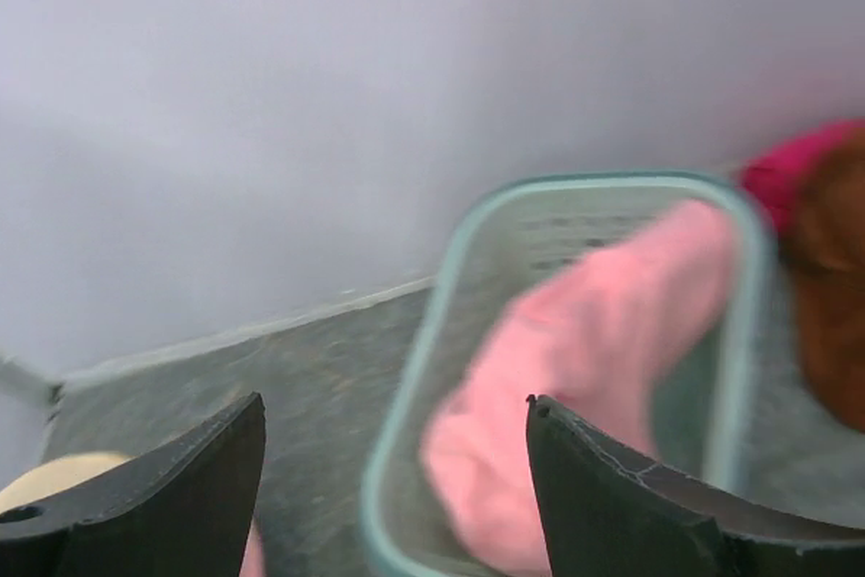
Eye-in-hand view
Operator: How far do the fingertips need to slide left or right to match up with the brown cloth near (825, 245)?
Robot: 0.327 m right
Operator: In the direction the gripper is pointing, how far off is the brown cloth?
Robot: Approx. 0.249 m
